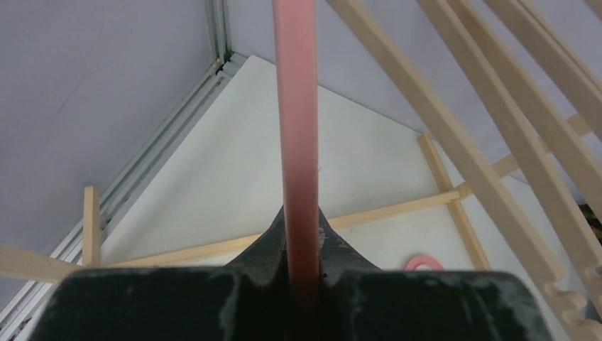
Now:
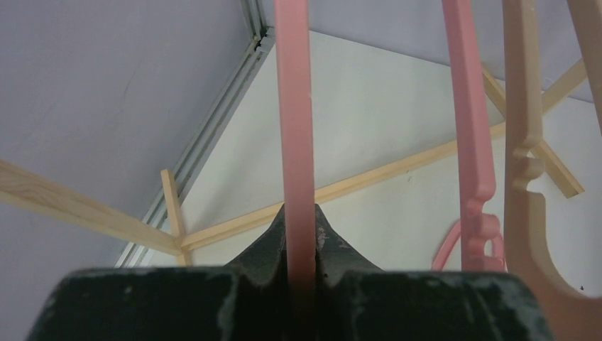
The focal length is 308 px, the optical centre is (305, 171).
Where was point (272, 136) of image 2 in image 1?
[220, 169]
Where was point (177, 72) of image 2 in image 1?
[127, 87]
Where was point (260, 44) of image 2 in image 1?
[222, 68]
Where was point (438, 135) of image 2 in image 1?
[382, 191]
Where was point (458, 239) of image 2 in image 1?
hidden
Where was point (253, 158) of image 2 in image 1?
[197, 189]
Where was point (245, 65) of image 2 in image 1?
[203, 86]
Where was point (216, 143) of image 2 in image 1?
[158, 167]
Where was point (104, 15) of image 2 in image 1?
[46, 23]
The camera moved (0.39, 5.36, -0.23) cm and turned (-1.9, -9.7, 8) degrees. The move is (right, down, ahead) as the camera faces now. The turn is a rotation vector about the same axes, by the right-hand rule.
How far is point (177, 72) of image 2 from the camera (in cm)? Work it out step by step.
Match in image 1: (127, 87)
Lens distortion: small
Without the rotation = (127, 87) rotated by (1.9, 9.7, -8) degrees = (180, 104)
Disparity in y = 104 - 72 = 32 px
Pixels from centre = 104 - 171 = -67 px
Depth = (focal length × move down - pixels from centre × move ahead) / disparity = (308 × 5.36 - (-67) × (-0.23)) / 32 = (1650.88 - 15.41) / 32 = 1635.47 / 32 = 51.1 cm
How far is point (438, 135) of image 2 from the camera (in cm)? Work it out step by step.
Match in image 1: (382, 191)
Lens distortion: small
Without the rotation = (382, 191) rotated by (1.9, 9.7, -8) degrees = (442, 166)
Disparity in y = 166 - 135 = 31 px
Pixels from centre = 166 - 171 = -5 px
Depth = (focal length × move down - pixels from centre × move ahead) / disparity = (308 × 5.36 - (-5) × (-0.23)) / 31 = (1650.88 - 1.15) / 31 = 1649.73 / 31 = 53.2 cm
